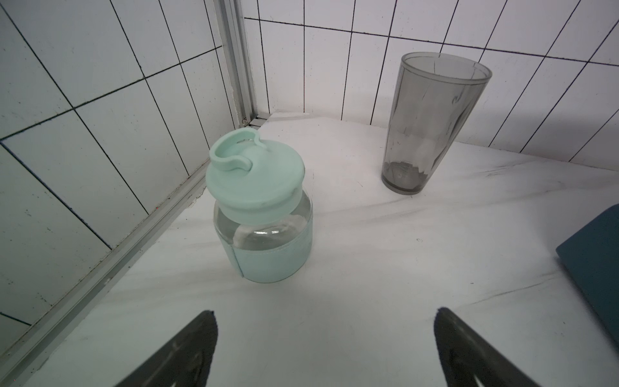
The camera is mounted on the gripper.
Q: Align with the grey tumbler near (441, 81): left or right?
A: Right
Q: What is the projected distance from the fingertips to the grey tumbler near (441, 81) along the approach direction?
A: About 14.0 centimetres
